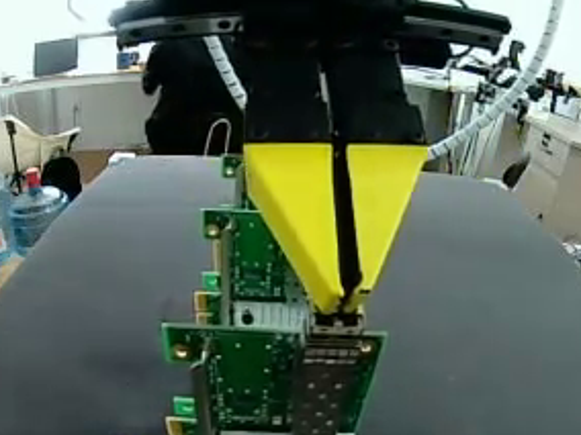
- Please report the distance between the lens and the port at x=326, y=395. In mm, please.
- Somewhere near 113 mm.
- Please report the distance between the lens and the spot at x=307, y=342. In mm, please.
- Somewhere near 108 mm.
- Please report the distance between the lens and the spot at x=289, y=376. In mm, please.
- Somewhere near 123 mm.
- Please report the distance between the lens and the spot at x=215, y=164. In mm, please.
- Somewhere near 688 mm.
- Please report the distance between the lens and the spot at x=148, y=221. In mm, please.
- Somewhere near 498 mm.
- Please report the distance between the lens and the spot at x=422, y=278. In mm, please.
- Somewhere near 428 mm.
